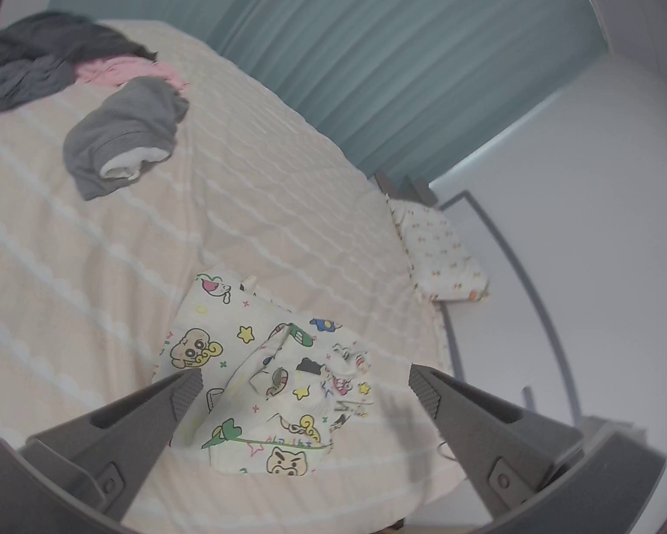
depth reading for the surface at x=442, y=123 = 1308 mm
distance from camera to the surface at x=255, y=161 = 493 mm
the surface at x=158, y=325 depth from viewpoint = 197 mm
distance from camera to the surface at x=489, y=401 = 56 mm
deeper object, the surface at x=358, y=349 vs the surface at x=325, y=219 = the surface at x=325, y=219
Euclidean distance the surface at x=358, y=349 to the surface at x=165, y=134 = 483 mm
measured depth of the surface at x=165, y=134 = 260 mm
